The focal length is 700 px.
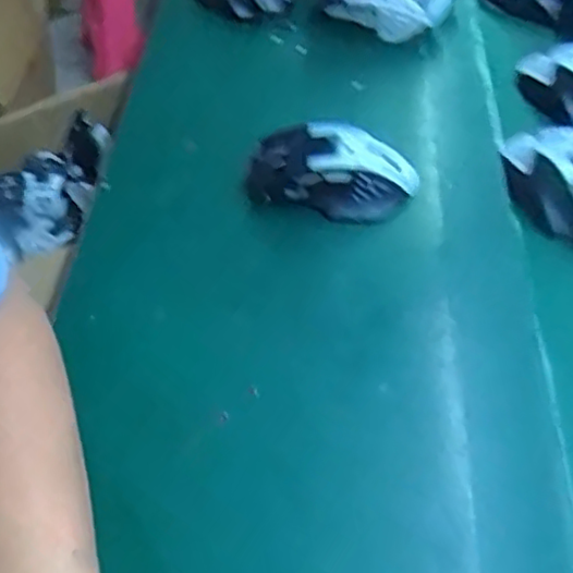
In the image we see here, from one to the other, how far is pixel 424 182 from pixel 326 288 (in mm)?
125

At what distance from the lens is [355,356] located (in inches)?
16.63

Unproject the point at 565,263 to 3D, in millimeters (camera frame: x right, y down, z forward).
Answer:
(200, -16, 528)

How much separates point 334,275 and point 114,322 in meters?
0.148

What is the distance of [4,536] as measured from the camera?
27.1 cm

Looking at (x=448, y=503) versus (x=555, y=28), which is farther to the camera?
(x=555, y=28)

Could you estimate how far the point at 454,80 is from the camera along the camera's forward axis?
0.642 m

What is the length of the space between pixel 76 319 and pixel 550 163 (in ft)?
1.132

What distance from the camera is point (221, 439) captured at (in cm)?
38.2

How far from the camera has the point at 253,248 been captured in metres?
0.476

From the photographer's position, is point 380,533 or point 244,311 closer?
point 380,533

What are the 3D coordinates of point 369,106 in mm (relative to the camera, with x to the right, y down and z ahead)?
(69, -152, 616)

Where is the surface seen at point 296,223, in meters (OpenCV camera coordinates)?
(0.007, -0.043, 0.497)

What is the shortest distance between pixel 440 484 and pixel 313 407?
79 mm

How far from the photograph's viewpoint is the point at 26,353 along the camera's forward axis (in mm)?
327

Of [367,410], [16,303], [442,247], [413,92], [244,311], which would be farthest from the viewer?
[413,92]

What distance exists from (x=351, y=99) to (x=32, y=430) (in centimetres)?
42.2

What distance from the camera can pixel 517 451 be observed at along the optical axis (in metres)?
0.385

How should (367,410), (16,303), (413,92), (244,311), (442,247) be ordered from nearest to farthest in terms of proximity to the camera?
1. (16,303)
2. (367,410)
3. (244,311)
4. (442,247)
5. (413,92)

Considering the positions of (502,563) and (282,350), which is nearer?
(502,563)

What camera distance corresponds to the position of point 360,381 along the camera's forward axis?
16.11 inches

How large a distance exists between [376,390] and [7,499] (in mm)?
212

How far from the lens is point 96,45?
1800 mm
